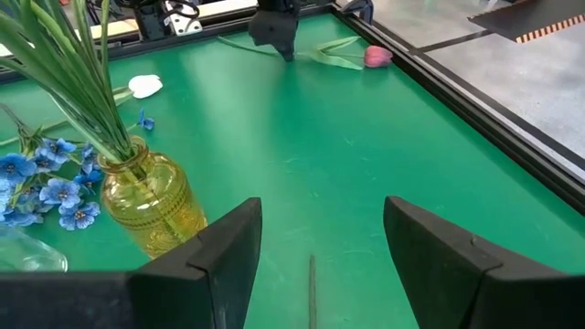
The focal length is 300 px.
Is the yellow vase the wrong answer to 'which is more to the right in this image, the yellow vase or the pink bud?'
Yes
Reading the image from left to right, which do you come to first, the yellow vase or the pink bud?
The yellow vase
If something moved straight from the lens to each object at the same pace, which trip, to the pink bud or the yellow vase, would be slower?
The pink bud
